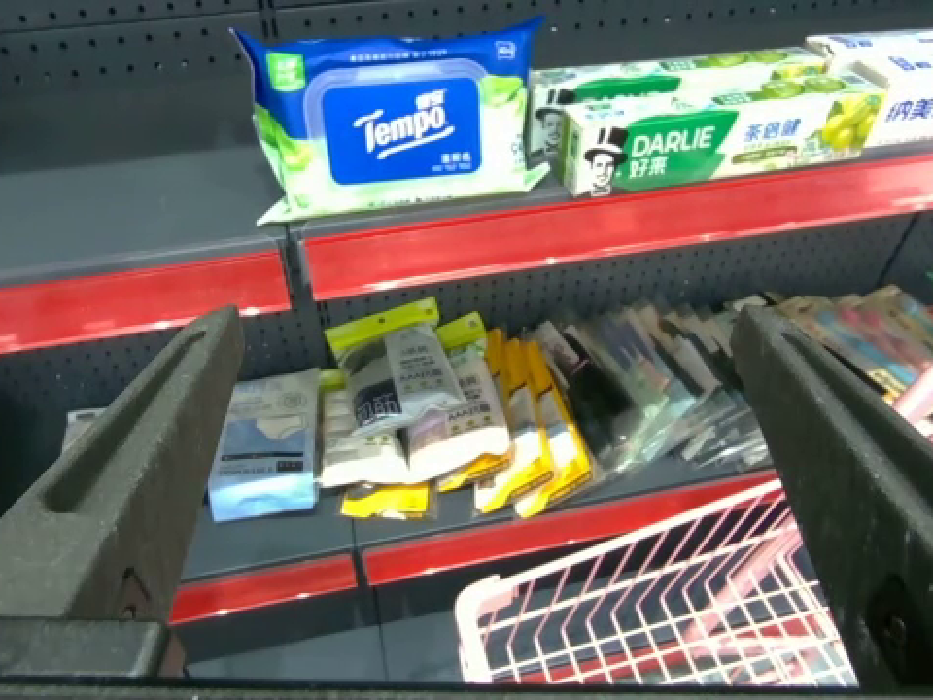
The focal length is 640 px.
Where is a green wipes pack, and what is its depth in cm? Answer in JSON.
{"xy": [387, 113], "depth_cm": 38.8}
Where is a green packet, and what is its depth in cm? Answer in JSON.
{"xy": [652, 142], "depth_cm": 41.2}
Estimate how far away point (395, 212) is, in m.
0.414
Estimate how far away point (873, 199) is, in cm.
47.0
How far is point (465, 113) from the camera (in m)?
0.394
